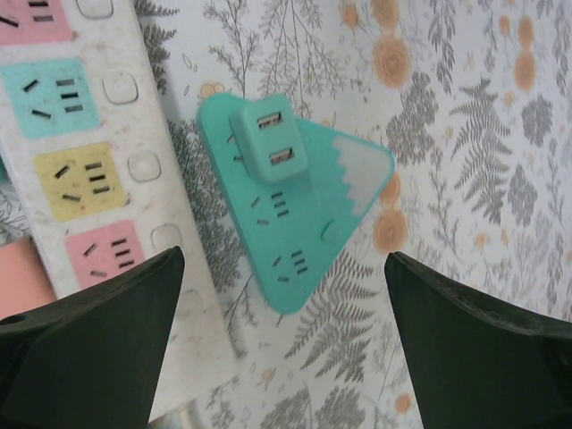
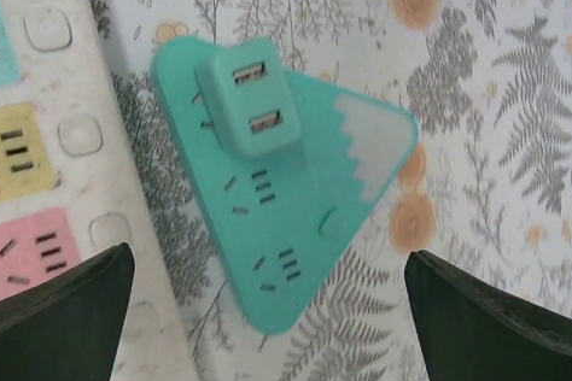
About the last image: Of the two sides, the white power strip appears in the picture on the left.
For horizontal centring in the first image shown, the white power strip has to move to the right.
